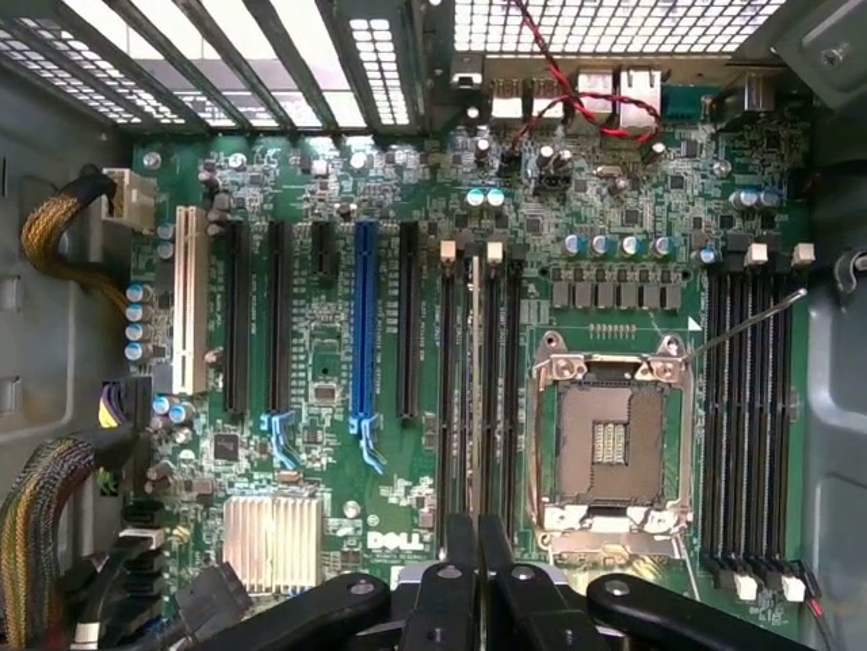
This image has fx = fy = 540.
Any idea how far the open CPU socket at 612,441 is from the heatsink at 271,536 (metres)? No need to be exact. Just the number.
0.17
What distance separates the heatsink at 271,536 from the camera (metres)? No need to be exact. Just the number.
0.25
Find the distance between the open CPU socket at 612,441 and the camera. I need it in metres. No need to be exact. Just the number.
0.25
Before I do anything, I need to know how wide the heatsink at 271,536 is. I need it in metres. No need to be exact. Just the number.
0.05
